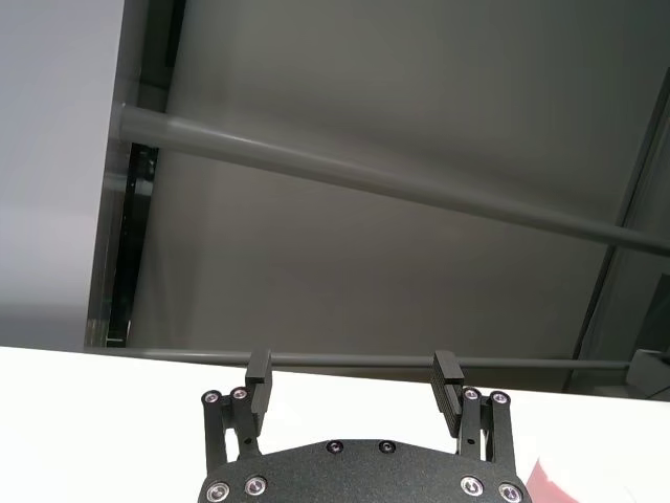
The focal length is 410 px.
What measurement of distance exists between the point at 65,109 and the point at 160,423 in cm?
29.8

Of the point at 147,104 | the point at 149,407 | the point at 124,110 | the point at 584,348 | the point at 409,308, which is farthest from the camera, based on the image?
the point at 584,348

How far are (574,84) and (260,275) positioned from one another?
3.014ft

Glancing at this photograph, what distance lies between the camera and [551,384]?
128.5cm

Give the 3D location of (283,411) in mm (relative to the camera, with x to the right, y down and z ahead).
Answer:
(-44, 146, 373)

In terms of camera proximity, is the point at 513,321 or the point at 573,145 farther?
the point at 513,321

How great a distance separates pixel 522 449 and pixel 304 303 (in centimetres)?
58.4

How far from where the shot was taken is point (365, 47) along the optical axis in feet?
2.714

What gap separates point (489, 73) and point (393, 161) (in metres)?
0.313

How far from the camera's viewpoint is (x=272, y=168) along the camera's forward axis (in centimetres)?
61.8

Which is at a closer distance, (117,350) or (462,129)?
(117,350)

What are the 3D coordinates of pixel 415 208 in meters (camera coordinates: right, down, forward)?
(0.195, -0.100, 0.960)

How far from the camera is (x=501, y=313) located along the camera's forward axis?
1.150 meters

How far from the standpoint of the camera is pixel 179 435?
310 millimetres

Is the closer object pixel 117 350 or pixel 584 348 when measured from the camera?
pixel 117 350

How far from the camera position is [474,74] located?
93.2 cm

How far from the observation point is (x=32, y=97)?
1.211 feet

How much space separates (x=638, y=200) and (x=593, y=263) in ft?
0.757

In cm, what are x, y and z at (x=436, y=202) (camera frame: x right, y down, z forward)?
(19.0, -8.7, 74.7)

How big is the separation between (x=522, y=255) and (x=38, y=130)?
1.097 metres

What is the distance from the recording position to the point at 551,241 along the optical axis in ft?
3.761

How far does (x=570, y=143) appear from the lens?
1.079 meters

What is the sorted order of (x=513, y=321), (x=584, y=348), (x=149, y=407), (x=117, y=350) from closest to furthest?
(x=149, y=407) < (x=117, y=350) < (x=513, y=321) < (x=584, y=348)
